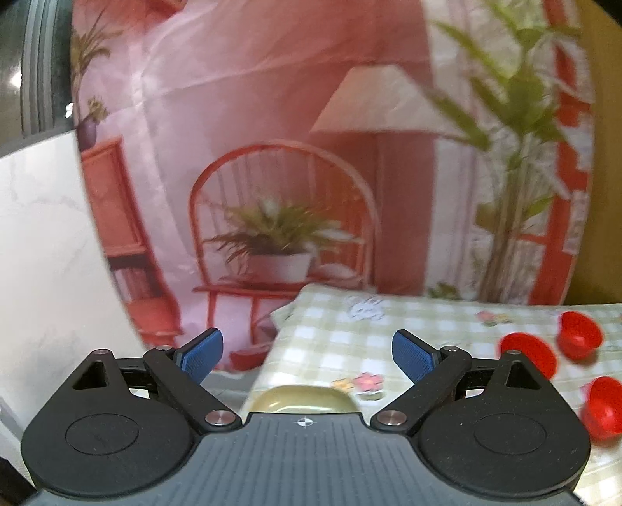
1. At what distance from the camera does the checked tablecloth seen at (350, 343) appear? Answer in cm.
47.0 centimeters
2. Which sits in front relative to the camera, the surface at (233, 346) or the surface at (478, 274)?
the surface at (478, 274)
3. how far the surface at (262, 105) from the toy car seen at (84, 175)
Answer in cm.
no toy car in this image
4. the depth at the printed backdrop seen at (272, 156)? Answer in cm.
49.4 centimeters
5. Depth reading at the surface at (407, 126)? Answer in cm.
43.1 centimeters
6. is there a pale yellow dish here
yes
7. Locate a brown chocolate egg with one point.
no brown chocolate egg in view
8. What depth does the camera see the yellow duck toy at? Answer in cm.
not in this picture
